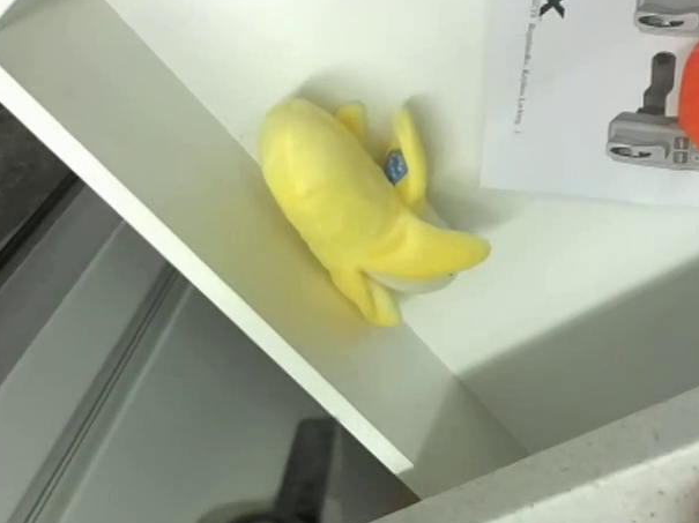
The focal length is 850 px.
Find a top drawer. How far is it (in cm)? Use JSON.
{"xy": [141, 28], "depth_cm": 43.3}
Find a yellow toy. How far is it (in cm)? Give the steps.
Position in the image: (351, 201)
Endpoints: (310, 103), (417, 281)
Span in pixels = √((417 - 310)² + (281 - 103)²) = 208 px
Real span ≈ 10.5 cm
Depth = focal length · real span / span in pixels = 850 · 10.5 / 208 = 42.9 cm
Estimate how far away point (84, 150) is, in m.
0.361
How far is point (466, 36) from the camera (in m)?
0.411
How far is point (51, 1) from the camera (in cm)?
38.8
